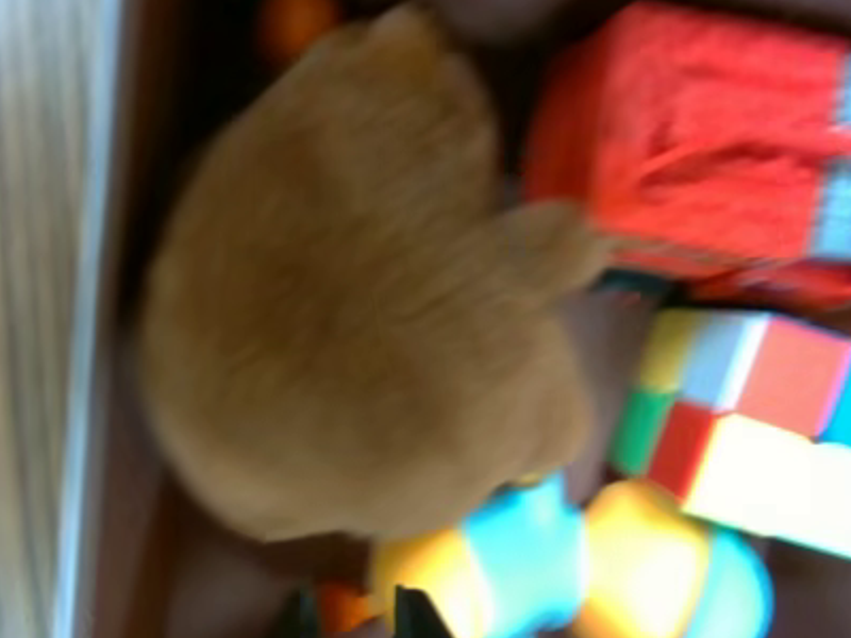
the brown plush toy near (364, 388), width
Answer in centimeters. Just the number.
7.6

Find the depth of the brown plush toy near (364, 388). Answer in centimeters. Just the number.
11.6

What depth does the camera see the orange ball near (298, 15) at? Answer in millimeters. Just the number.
161

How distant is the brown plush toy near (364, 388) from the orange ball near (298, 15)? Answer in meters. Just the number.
0.098

